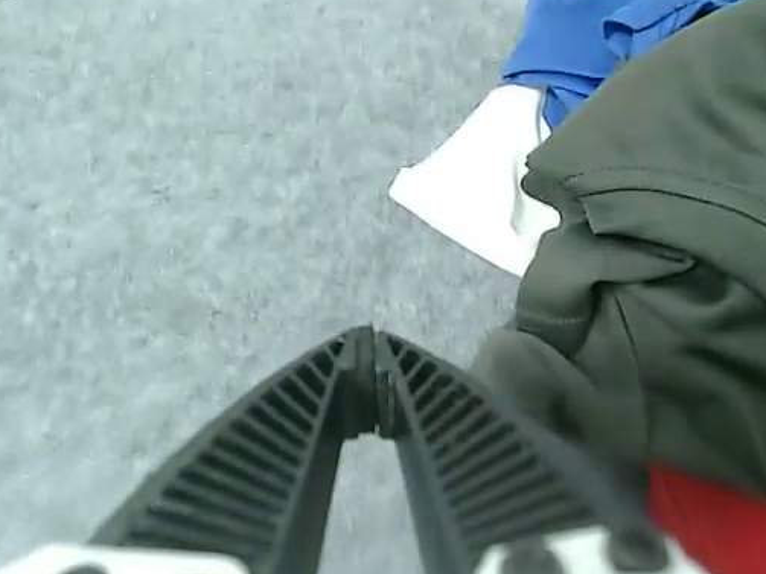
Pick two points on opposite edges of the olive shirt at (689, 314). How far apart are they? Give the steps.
Physical size ≈ 14.5 cm
Opposite edges: (689, 26), (689, 472)
Size in the image = 472 − 26 = 446 px
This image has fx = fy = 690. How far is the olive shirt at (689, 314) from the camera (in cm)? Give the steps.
Distance = focal length × physical size / size in the image = 690 × 14.5 / 446 = 22.4 cm
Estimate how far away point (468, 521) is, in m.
0.085
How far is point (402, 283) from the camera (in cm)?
29.4
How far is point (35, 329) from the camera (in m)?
0.304
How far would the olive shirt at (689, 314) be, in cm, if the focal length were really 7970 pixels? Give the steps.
Distance = focal length × physical size / size in the image = 7970 × 14.5 / 446 = 259.1 cm
